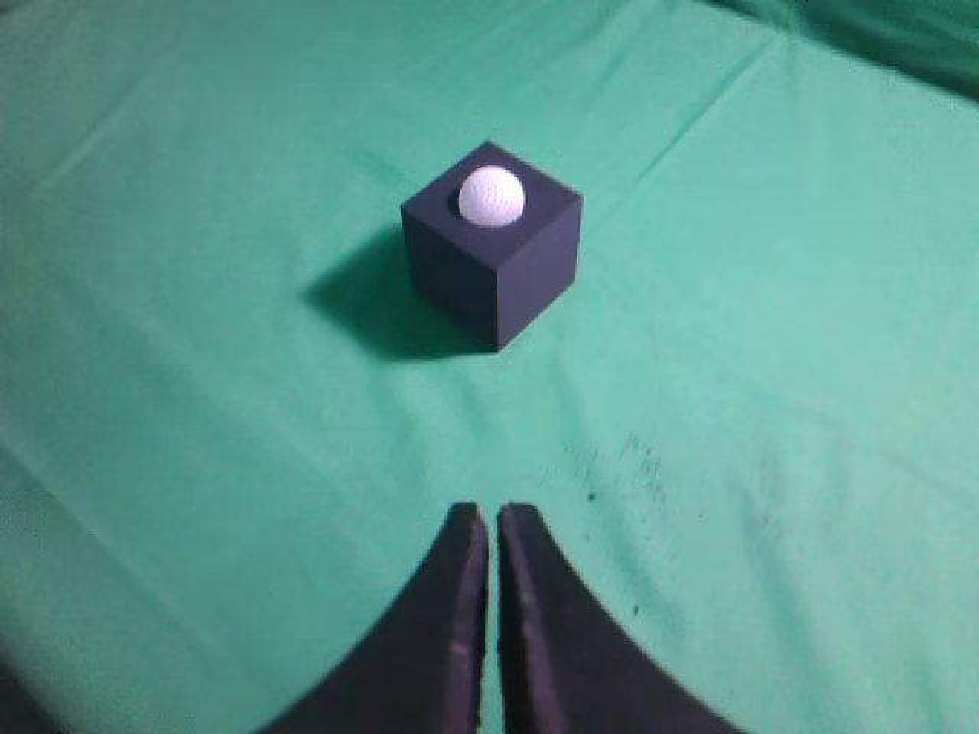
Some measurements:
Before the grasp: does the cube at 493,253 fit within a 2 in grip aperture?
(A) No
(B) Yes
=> A
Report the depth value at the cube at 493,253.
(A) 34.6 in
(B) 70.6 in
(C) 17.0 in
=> C
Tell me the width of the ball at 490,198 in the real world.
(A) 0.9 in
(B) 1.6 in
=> B
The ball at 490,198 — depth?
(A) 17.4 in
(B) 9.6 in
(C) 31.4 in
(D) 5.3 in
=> A
